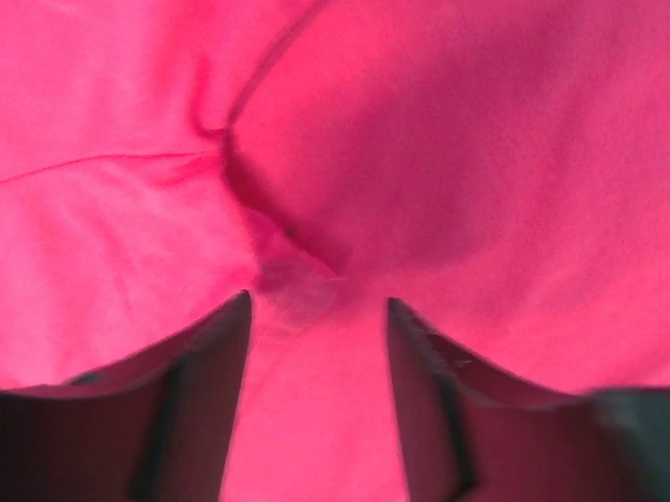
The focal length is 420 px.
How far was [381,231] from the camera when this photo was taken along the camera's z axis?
0.159 meters

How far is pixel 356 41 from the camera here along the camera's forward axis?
0.129m

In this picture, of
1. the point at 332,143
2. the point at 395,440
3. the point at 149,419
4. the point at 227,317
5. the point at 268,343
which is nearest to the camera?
the point at 149,419

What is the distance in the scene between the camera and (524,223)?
15.8cm

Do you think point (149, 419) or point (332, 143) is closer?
point (149, 419)

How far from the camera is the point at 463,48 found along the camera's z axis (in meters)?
0.130

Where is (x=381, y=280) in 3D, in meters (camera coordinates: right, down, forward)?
(0.019, 0.012, 0.169)

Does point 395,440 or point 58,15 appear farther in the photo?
point 395,440

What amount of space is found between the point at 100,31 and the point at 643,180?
191mm

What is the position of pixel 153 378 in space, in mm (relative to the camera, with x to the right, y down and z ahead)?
(-33, 23, 76)

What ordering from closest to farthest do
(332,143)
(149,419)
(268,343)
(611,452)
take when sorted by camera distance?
(611,452) → (149,419) → (332,143) → (268,343)

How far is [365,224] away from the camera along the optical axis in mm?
158

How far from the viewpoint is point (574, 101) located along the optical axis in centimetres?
13.8

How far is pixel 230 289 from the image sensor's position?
0.160 metres

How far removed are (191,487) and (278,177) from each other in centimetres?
9.8

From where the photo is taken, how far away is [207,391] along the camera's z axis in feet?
0.341

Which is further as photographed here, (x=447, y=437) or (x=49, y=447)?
(x=447, y=437)

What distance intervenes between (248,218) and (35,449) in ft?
0.361

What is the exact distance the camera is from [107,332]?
18.1 centimetres

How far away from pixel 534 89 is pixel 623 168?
46 mm

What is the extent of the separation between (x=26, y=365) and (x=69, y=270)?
0.071 m

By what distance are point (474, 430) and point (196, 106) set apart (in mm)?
120

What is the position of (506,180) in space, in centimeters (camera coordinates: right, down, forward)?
(6.2, -2.5, 15.0)
